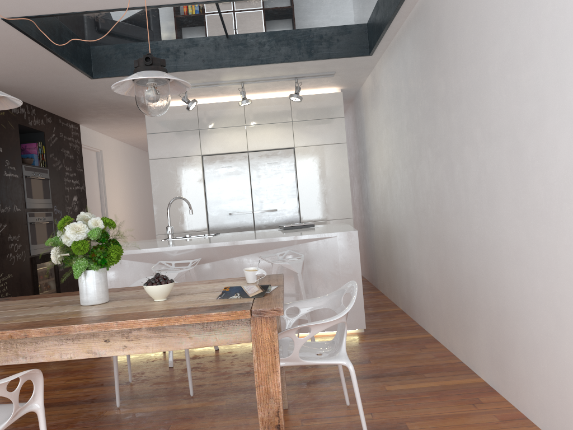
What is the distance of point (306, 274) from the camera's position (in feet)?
13.5

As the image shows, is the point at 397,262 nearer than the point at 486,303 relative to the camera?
No

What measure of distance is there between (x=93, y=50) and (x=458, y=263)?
3.83m

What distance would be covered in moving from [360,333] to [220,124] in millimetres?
3115

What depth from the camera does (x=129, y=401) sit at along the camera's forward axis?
3071 millimetres

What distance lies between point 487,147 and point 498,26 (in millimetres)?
594

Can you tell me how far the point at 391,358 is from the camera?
3.46 metres

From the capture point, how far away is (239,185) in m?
6.01

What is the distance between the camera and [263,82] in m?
5.35

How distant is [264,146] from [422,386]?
147 inches

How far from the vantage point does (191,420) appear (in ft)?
8.89

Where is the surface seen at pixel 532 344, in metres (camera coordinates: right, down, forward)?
(1.14, 0.60, 2.29)

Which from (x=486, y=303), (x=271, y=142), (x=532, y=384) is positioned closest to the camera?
(x=532, y=384)

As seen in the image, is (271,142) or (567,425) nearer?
(567,425)

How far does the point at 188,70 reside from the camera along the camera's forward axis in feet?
15.7

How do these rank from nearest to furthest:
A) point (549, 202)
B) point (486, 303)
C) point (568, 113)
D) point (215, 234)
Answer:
point (568, 113) < point (549, 202) < point (486, 303) < point (215, 234)

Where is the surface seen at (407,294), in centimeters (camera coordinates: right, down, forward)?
(113, 74, 464)

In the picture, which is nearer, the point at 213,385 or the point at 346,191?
the point at 213,385

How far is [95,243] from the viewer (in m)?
2.34

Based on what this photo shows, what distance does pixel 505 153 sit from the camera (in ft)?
7.86

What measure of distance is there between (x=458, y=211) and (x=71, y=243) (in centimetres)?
224

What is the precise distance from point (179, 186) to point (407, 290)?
2.97 metres

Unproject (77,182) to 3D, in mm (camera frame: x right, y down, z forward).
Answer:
(-2808, -432, 6666)
